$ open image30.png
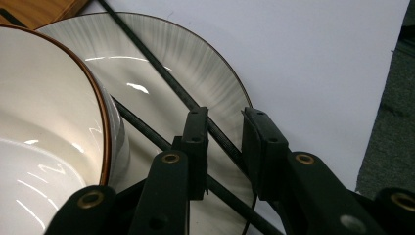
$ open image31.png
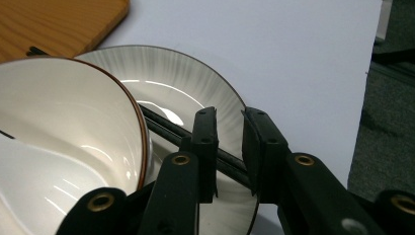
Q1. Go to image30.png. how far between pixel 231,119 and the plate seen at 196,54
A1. Straight line: 0.048 meters.

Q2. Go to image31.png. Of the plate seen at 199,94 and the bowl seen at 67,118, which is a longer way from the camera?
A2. The plate is deeper.

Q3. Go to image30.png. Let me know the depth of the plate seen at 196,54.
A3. Close to 0.136 meters.

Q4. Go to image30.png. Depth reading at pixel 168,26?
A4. Close to 0.137 meters.

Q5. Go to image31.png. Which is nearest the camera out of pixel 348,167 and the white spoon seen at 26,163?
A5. The white spoon seen at 26,163 sits closer.

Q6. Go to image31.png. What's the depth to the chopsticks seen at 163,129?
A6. Maybe 0.149 meters.

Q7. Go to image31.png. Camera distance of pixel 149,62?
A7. Looks like 0.175 meters.

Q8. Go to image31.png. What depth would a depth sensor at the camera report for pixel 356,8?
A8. About 0.247 meters.

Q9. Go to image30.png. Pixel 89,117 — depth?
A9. I'd say 0.115 meters.

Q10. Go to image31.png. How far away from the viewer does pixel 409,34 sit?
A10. 1.123 meters or so.

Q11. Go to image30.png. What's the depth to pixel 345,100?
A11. 0.154 meters from the camera.

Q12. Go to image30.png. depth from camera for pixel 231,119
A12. About 0.122 meters from the camera.

